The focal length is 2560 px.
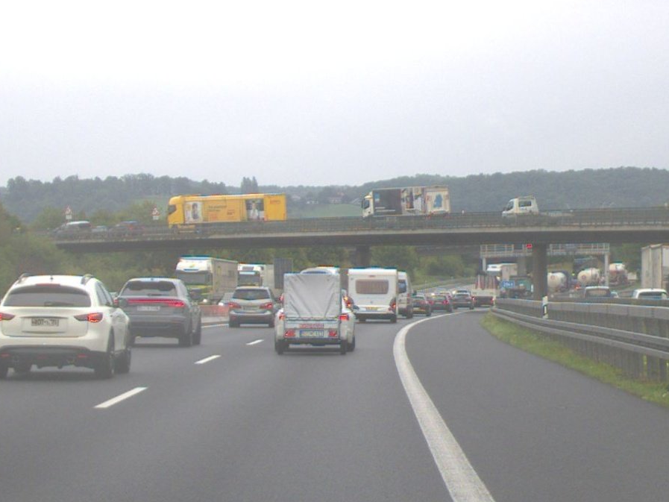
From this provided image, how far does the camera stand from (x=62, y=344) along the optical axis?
3906 cm

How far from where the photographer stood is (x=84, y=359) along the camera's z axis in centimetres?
3914

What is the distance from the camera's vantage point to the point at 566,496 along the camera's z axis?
18.4 m

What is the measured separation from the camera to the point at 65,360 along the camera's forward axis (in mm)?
39312

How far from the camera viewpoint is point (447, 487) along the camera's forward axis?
19.0 m
